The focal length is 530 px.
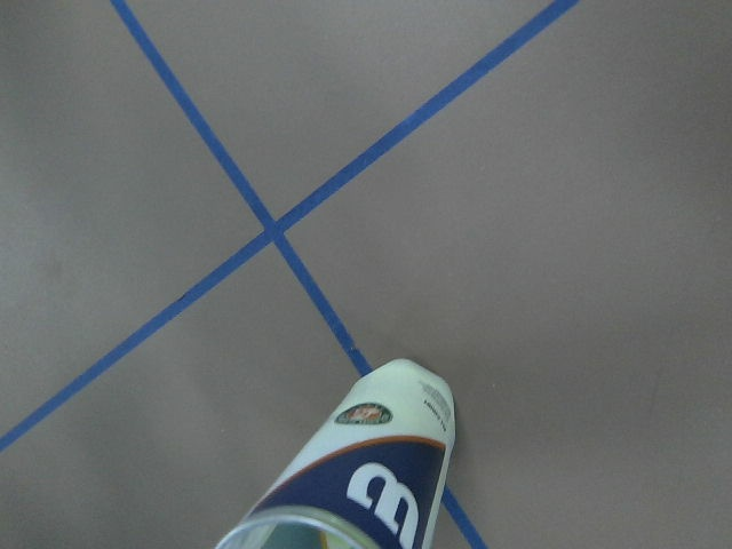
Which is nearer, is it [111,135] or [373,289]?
[373,289]

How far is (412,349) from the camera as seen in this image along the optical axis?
0.374 m

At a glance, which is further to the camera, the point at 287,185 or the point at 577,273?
the point at 287,185

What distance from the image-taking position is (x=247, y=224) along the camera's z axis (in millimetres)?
395

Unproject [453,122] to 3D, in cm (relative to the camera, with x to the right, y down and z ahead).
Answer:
(5.8, -10.0, 35.3)

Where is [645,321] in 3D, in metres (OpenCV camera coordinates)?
(0.178, 0.032, 0.336)

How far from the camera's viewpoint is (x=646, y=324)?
336 millimetres

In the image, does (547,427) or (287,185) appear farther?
(287,185)

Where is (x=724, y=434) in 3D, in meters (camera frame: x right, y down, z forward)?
(0.226, 0.102, 0.331)

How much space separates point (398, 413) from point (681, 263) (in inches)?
7.97

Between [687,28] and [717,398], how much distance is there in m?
0.229

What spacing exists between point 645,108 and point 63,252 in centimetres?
44.6

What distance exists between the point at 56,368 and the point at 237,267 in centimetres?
19.3

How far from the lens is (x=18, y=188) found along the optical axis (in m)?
0.441

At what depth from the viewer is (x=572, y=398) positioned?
35.1 cm

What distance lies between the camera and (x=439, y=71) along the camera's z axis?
35.2 centimetres

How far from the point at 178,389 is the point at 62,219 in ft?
0.560

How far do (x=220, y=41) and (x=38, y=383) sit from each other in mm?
326

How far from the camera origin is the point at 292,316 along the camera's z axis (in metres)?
0.394

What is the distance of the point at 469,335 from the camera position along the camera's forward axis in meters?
0.364

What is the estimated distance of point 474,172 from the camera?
35.3 centimetres
